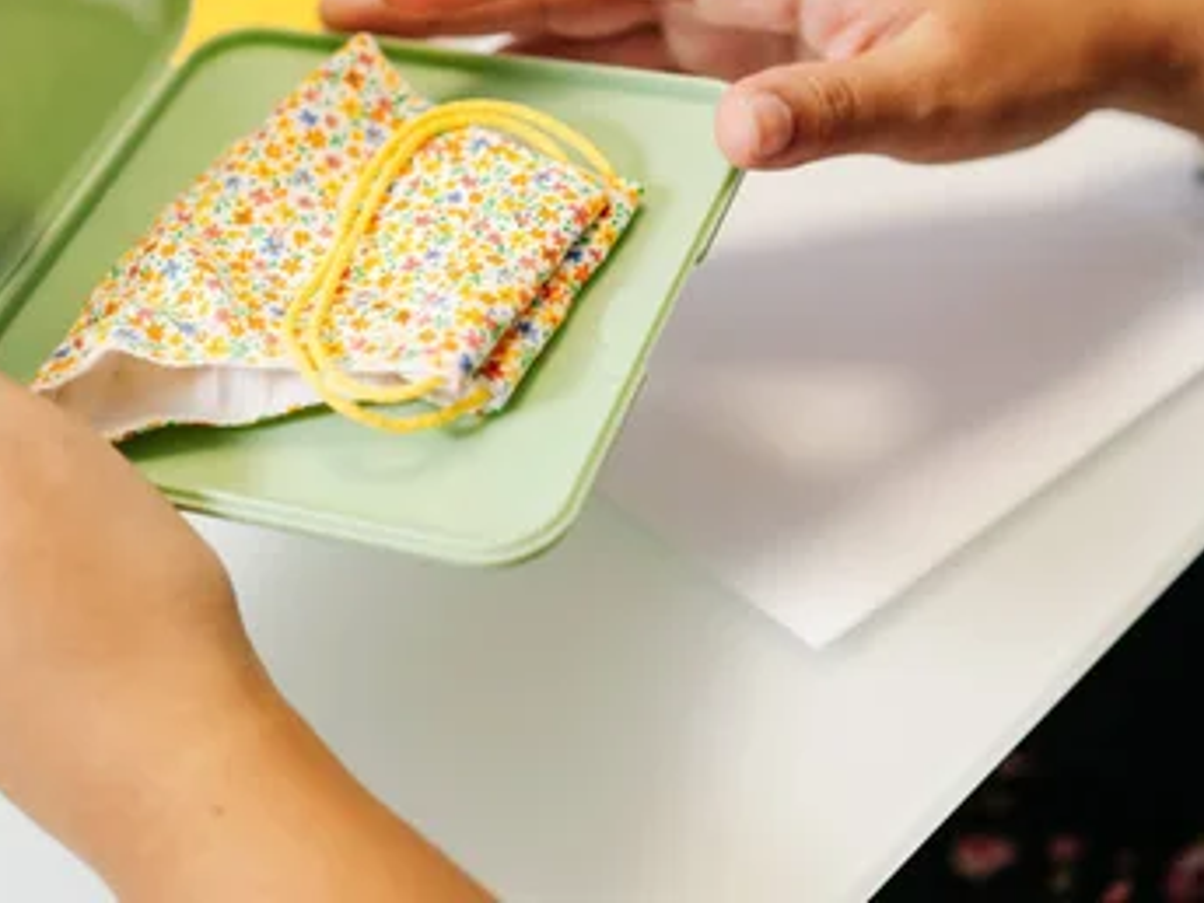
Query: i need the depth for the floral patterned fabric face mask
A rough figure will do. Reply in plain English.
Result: Close to 62 centimetres.
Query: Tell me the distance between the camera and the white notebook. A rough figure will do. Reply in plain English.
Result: 70 centimetres or so.
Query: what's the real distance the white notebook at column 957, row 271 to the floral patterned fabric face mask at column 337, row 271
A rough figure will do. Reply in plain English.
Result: Close to 16 centimetres.
